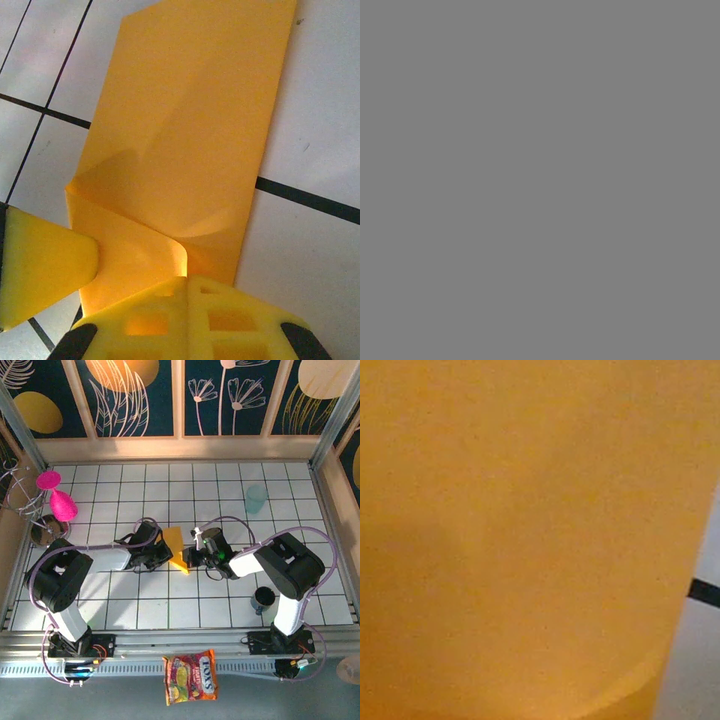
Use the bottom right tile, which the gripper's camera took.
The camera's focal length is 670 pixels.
what depth is the paper at (428, 471) at -> 8.6 centimeters.
what depth is the spot at (638, 454) at -> 11.6 centimeters.
what depth is the spot at (505, 643) at -> 10.1 centimeters.
what depth is the spot at (601, 682) at -> 12.0 centimeters.
what depth is the spot at (643, 547) at -> 12.1 centimeters.
